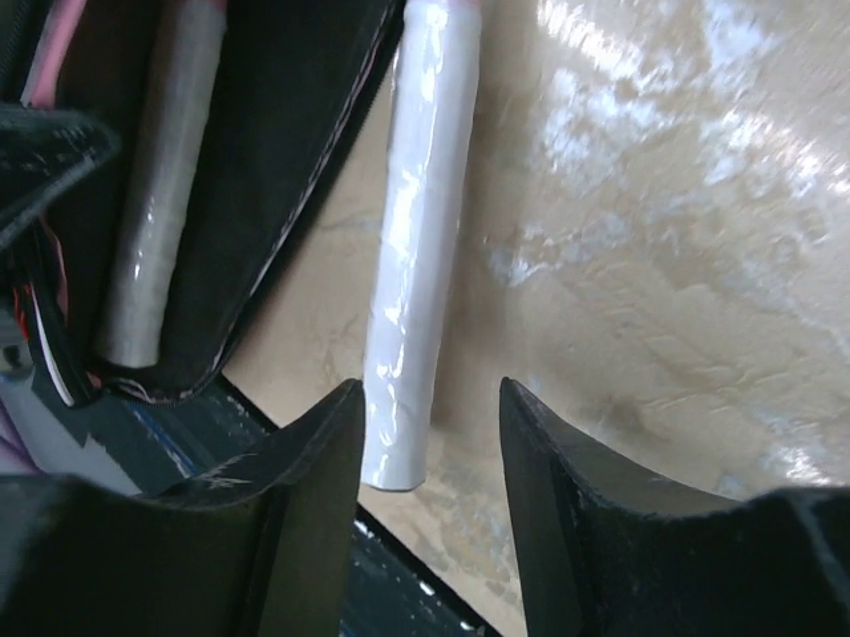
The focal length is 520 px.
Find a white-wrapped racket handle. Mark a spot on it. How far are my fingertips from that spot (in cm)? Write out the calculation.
Where the fingertips would meet: at (430, 389), depth ≈ 14.9 cm
White-wrapped racket handle: at (441, 40), depth ≈ 15.6 cm
Ahead = object depth - fingertip depth = 15.6 - 14.9 = 0.7 cm
Right of the fingertips ≈ 0.3 cm
Down from the fingertips ≈ -10.4 cm
Straight-line distance = sqrt(ahead^2 + right^2 + down^2) = sqrt(0.7^2 + 0.3^2 + (-10.4)^2) = 10.4 cm
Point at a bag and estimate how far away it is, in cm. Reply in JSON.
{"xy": [306, 63], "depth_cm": 21.3}
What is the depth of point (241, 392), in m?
0.29
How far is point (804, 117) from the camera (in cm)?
15.1
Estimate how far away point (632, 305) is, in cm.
18.3
